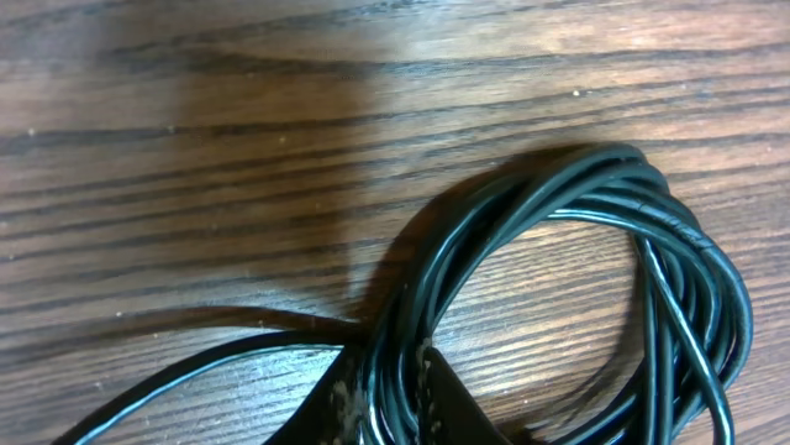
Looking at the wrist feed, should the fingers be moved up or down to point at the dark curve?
Down, in its own frame.

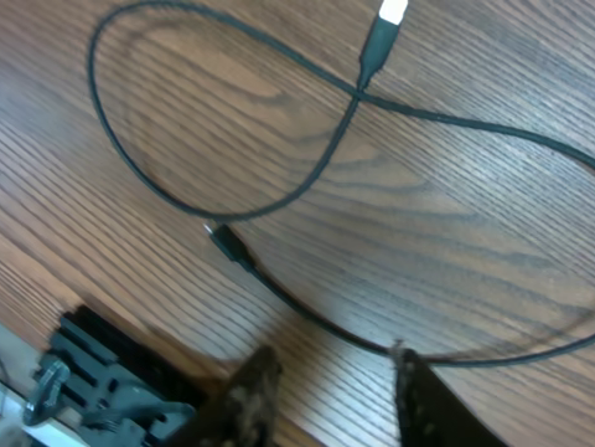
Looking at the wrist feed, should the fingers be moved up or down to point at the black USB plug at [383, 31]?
Up, in its own frame.

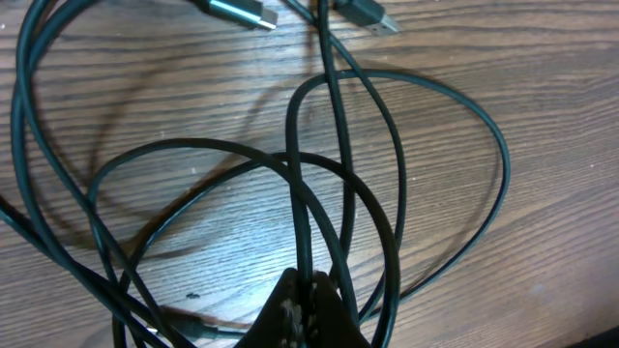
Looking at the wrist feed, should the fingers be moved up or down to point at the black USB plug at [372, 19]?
Up, in its own frame.

